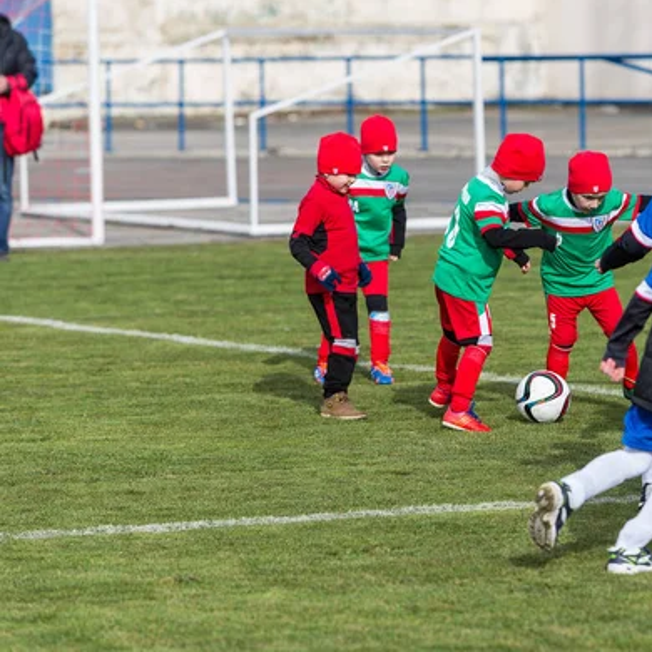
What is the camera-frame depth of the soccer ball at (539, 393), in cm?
1896.9
